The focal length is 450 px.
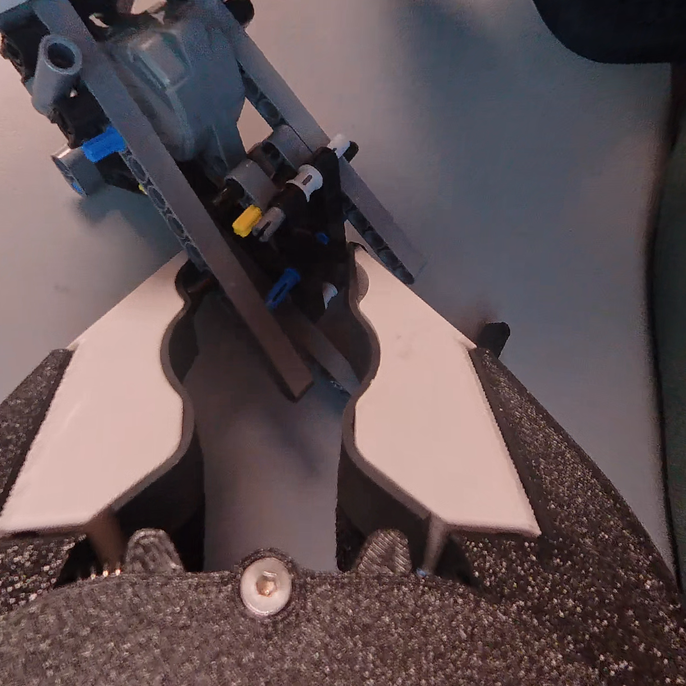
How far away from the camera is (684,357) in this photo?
24.9 centimetres

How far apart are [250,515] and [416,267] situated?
3.82 inches

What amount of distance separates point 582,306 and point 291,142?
18.8 cm

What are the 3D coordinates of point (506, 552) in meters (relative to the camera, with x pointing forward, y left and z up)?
(0.067, -0.021, -0.027)

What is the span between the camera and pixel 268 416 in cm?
15.8

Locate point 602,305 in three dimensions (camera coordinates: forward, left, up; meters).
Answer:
(0.254, -0.130, 0.022)

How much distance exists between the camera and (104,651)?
0.154 feet

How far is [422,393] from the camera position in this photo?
0.09 metres

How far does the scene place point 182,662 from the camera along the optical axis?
48 millimetres

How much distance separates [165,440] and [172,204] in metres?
0.06

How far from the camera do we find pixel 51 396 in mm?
77

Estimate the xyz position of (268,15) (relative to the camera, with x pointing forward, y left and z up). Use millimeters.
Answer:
(167, 30, 132)

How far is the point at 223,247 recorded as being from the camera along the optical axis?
109 mm

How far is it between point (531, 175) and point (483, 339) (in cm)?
9.6

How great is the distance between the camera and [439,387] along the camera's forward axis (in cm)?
9.0

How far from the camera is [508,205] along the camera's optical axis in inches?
8.92
